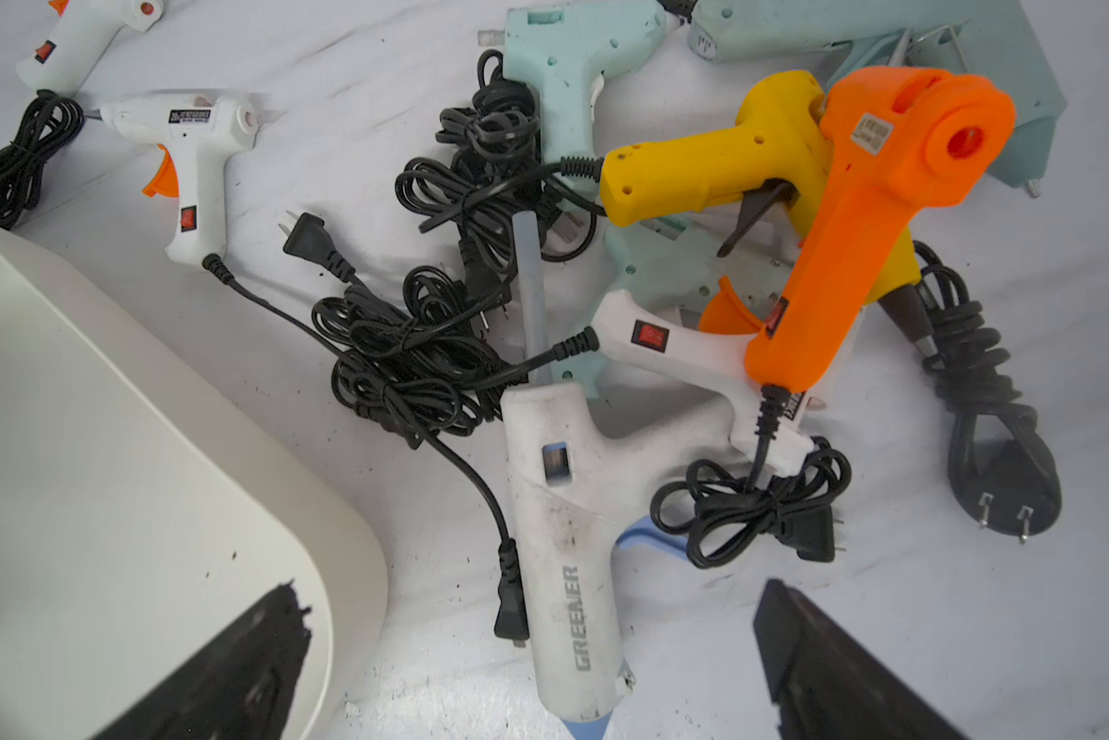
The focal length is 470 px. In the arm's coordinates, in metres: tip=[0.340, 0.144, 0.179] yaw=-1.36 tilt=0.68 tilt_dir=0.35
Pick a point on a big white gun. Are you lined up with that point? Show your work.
Big white gun: pixel (564, 557)
Going straight down, the gripper lands at: (566, 528)
Error right in the image ≈ -0.002 m
Error up in the image ≈ -0.012 m
Image right, in the arm's axes = (cos(yaw), sin(yaw)) = (cos(-1.36), sin(-1.36)) = (0.209, -0.978)
Image up, in the arm's axes = (-sin(yaw), cos(yaw)) = (0.978, 0.209)
Move = error right × image right + error up × image up = -0.002 × (0.209, -0.978) + (-0.012) × (0.978, 0.209) = (-0.012, -0.001) m
New position = tip + move = (0.340, 0.144) + (-0.012, -0.001) = (0.328, 0.143) m
Length of the move = √((-0.012)² + (-0.001)²) = 0.012 m
Lined up (within 0.02 m)? 0.012 < 0.02, so yes
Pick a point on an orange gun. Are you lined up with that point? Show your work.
Orange gun: pixel (846, 217)
Going straight down, the gripper lands at: (566, 528)
Error right in the image ≈ 0.100 m
Error up in the image ≈ 0.106 m
Image right, in the arm's axes = (cos(yaw), sin(yaw)) = (cos(-1.36), sin(-1.36)) = (0.209, -0.978)
Image up, in the arm's axes = (-sin(yaw), cos(yaw)) = (0.978, 0.209)
Move = error right × image right + error up × image up = 0.100 × (0.209, -0.978) + 0.106 × (0.978, 0.209) = (0.125, -0.076) m
New position = tip + move = (0.340, 0.144) + (0.125, -0.076) = (0.465, 0.068) m
Length of the move = √(0.125² + (-0.076)²) = 0.146 m
Lined up (within 0.02 m)? 0.146 ≥ 0.02, so no
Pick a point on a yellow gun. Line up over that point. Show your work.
Yellow gun: pixel (701, 174)
Going straight down, the gripper lands at: (566, 528)
Error right in the image ≈ 0.062 m
Error up in the image ≈ 0.147 m
Image right, in the arm's axes = (cos(yaw), sin(yaw)) = (cos(-1.36), sin(-1.36)) = (0.209, -0.978)
Image up, in the arm's axes = (-sin(yaw), cos(yaw)) = (0.978, 0.209)
Move = error right × image right + error up × image up = 0.062 × (0.209, -0.978) + 0.147 × (0.978, 0.209) = (0.157, -0.030) m
New position = tip + move = (0.340, 0.144) + (0.157, -0.030) = (0.497, 0.114) m
Length of the move = √(0.157² + (-0.030)²) = 0.160 m
Lined up before the move (within 0.02 m)? 0.160 ≥ 0.02, so no
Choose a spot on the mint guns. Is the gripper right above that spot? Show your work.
Mint guns: pixel (572, 65)
Going straight down, the gripper lands at: (566, 528)
Error right in the image ≈ 0.003 m
Error up in the image ≈ 0.220 m
Image right, in the arm's axes = (cos(yaw), sin(yaw)) = (cos(-1.36), sin(-1.36)) = (0.209, -0.978)
Image up, in the arm's axes = (-sin(yaw), cos(yaw)) = (0.978, 0.209)
Move = error right × image right + error up × image up = 0.003 × (0.209, -0.978) + 0.220 × (0.978, 0.209) = (0.216, 0.043) m
New position = tip + move = (0.340, 0.144) + (0.216, 0.043) = (0.556, 0.187) m
Length of the move = √(0.216² + 0.043²) = 0.220 m
Lined up (within 0.02 m)? 0.220 ≥ 0.02, so no
